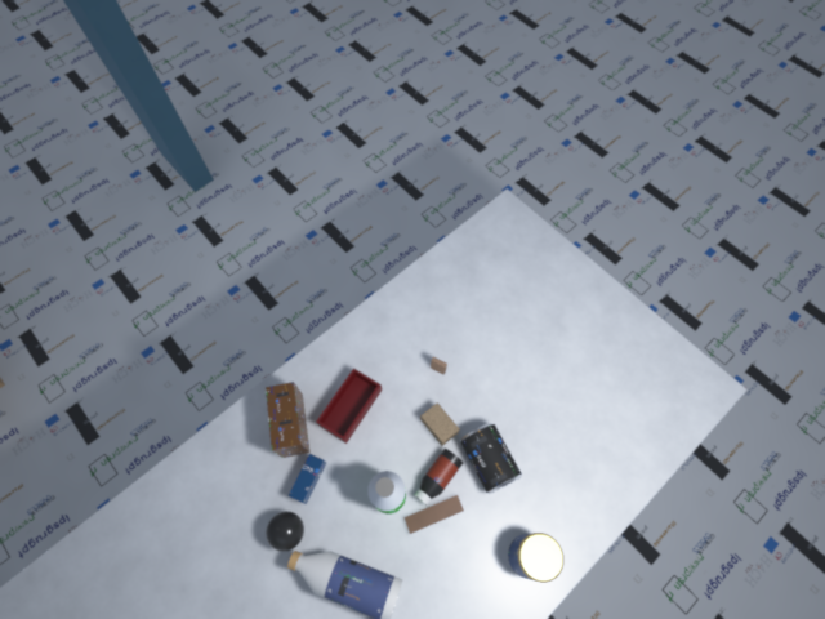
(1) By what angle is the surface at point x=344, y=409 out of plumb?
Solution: 89 deg
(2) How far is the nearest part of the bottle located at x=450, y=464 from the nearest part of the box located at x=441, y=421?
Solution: 0.8 centimeters
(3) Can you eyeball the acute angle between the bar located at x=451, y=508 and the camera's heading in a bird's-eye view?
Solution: 69 deg
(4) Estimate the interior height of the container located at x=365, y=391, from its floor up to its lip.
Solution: 3.4 centimeters
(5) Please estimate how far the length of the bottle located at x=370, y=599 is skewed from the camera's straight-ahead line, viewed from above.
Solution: 70 deg
